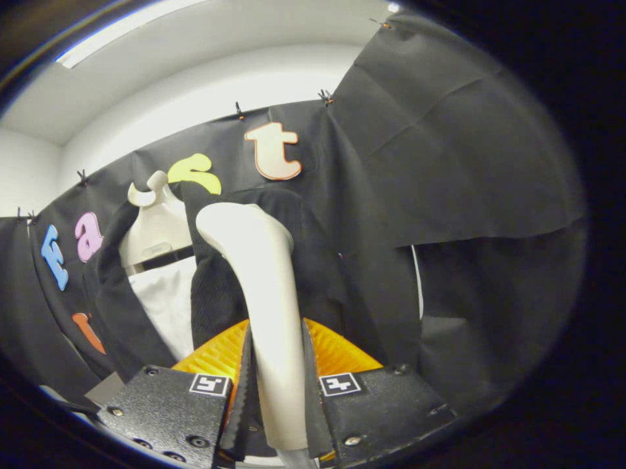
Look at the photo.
The real-world distance between the point at (x=431, y=145) and the black jacket at (x=313, y=260) is approximately 0.453m.
The real-world distance between the point at (x=274, y=90) and the garment steamer at (x=264, y=300) is approximately 1.009m.
The real-world distance between the point at (x=285, y=199) and the point at (x=406, y=285) is approximately 0.627m.
The real-world distance between the point at (x=359, y=126) and the point at (x=235, y=126) is approximately 0.475m.
The range offset of the point at (x=183, y=223) beyond the garment steamer at (x=264, y=300) is 0.095m.
Measured from the camera, the black jacket at (x=313, y=260) is 0.226m away.
The z-distance from the camera to the point at (x=235, y=126) is 0.685m.
Along the camera's viewing axis, the point at (x=285, y=199) is 0.250m out.
